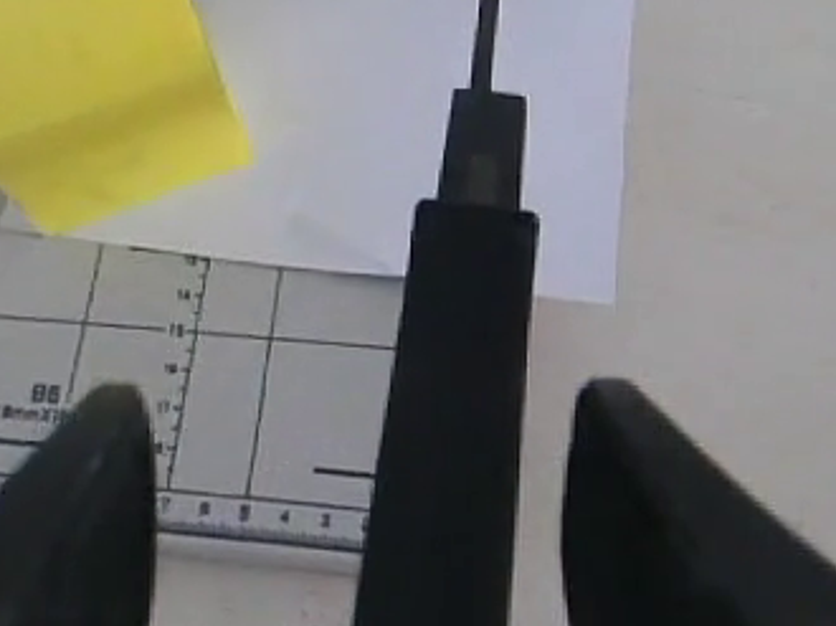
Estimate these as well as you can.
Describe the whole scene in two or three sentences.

A long black rectangular object with a narrower tip and a thin dark cable or rod at its top lies across a pale surface. Beneath and beside it are a white sheet and a board marked with grid lines and ruler numbers, with a yellow piece at the upper left. Two blurry dark gripper fingers show at the lower left and lower right.

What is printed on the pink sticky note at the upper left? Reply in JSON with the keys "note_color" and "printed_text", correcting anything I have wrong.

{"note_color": "yellow, not pink", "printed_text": null}

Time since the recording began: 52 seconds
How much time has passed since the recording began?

52 seconds have passed since the recording began.

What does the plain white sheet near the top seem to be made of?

Paper

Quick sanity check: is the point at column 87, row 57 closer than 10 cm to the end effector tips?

nope

